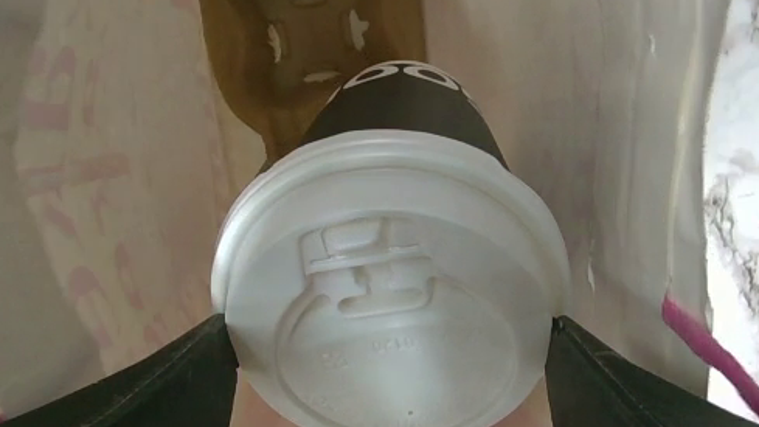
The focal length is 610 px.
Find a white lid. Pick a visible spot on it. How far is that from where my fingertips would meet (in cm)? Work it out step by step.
Where the fingertips would meet: at (394, 331), depth ~ 14.9 cm
White lid: at (393, 278), depth ~ 13.1 cm
Ahead = object depth - fingertip depth = 13.1 - 14.9 = -1.8 cm
Right of the fingertips ~ 0.1 cm
Down from the fingertips ~ -1.3 cm
Straight-line distance = sqrt(ahead**2 + right**2 + down**2) = sqrt((-1.8)**2 + 0.1**2 + (-1.3)**2) = 2.2 cm
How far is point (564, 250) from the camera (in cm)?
14.1
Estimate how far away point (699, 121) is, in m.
0.123
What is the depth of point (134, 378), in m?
0.101
